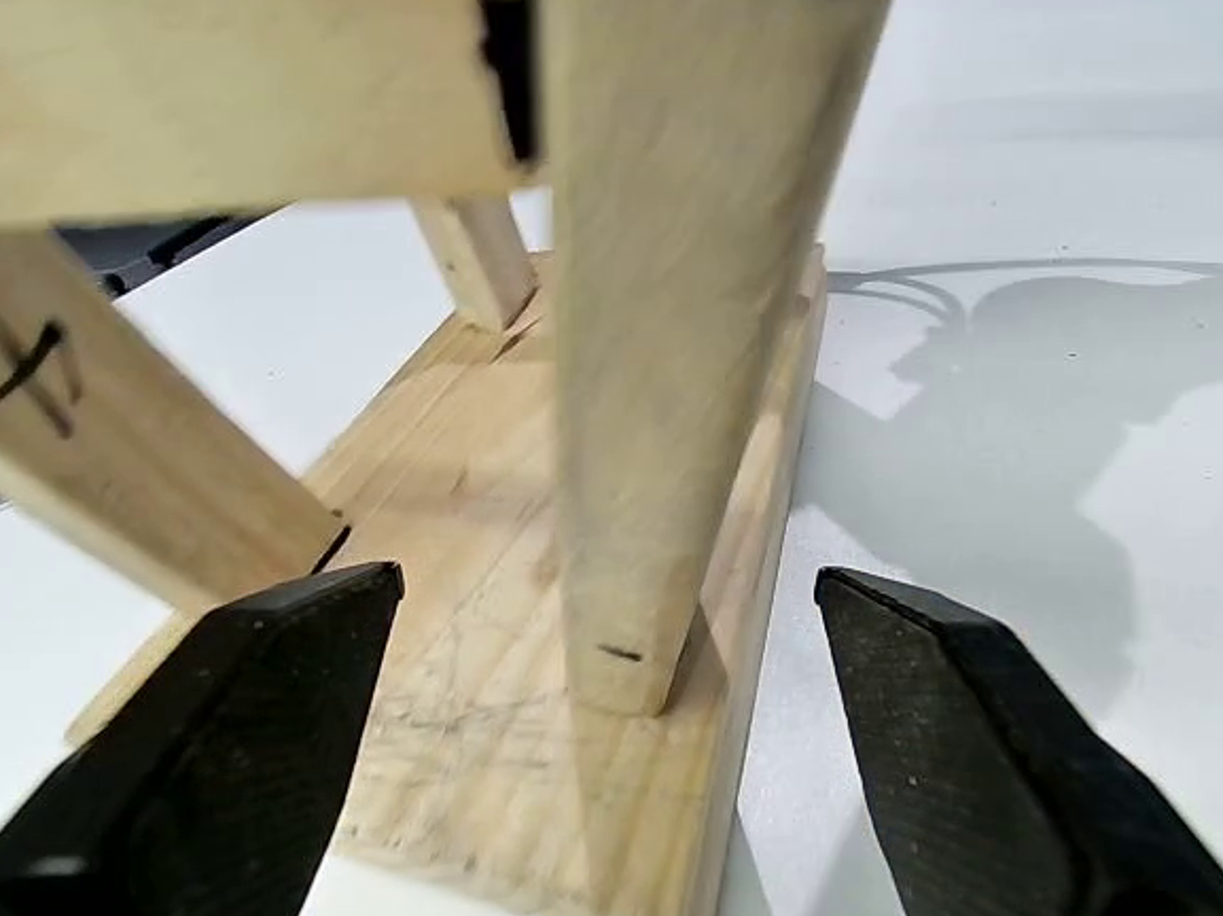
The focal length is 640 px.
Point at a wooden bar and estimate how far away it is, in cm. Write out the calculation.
Location: (68, 414)
Opposite edges: (26, 507), (167, 363)
Size in pixels = sqrt((167 - 26)^2 + (507 - 363)^2) = 202 px
True size ≈ 3.7 cm
Distance from the camera = focal length * true size / size in pixels = 640 * 3.7 / 202 = 11.7 cm
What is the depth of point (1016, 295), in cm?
24.1
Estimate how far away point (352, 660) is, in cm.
8.5
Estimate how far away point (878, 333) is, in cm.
23.9
